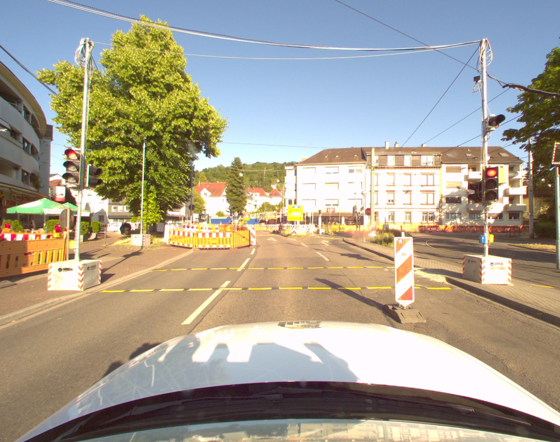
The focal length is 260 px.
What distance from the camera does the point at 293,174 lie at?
51.0 meters

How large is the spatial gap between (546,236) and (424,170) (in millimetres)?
24816

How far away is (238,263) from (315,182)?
134 feet

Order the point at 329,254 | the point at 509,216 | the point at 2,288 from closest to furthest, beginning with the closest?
the point at 2,288 < the point at 329,254 < the point at 509,216

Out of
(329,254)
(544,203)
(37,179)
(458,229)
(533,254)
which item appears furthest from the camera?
(544,203)

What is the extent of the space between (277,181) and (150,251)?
31.7 metres

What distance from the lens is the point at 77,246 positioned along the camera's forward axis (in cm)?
684

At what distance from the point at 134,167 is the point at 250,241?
9.45 meters

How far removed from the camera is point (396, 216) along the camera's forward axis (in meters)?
45.9

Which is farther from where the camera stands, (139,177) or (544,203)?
(544,203)

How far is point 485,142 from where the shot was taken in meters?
6.35

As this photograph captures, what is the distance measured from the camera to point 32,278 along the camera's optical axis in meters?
7.67

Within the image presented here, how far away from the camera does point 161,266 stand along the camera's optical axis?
10.3 m

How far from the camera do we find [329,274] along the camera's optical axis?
7575 millimetres

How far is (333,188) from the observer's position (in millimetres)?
48358

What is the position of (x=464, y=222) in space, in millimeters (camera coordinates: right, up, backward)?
(32403, -244, -44496)

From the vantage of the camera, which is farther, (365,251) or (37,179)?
(37,179)

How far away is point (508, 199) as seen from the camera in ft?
143

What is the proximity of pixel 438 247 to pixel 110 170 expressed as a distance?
20211 mm

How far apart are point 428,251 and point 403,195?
35.1 m

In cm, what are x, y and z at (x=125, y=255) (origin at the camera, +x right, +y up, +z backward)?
(-712, -157, -1279)

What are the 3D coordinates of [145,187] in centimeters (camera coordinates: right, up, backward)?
(-805, 199, -1654)

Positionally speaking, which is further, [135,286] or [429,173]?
[429,173]
